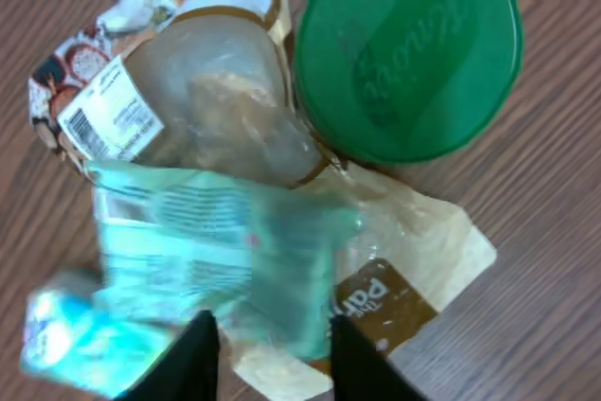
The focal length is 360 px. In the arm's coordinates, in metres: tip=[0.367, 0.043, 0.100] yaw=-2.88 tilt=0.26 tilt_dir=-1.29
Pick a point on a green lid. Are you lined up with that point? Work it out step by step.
Green lid: at (411, 72)
Where the gripper would land: (284, 259)
Error right in the picture ~ 0.037 m
Error up in the picture ~ 0.070 m
Picture right, in the arm's axes = (cos(yaw), sin(yaw)) = (cos(-2.88), sin(-2.88)) = (-0.966, -0.259)
Picture up, in the arm's axes = (-sin(yaw), cos(yaw)) = (0.259, -0.966)
Move = error right * picture right + error up * picture up = 0.037 * (-0.966, -0.259) + 0.070 * (0.259, -0.966) = (-0.018, -0.077) m
Goal = tip + move = (0.367, 0.043) + (-0.018, -0.077) = (0.349, -0.034) m
Length of the move = sqrt((-0.018)**2 + (-0.077)**2) = 0.079 m
Lined up (within 0.02 m)? 0.079 >= 0.02, so no
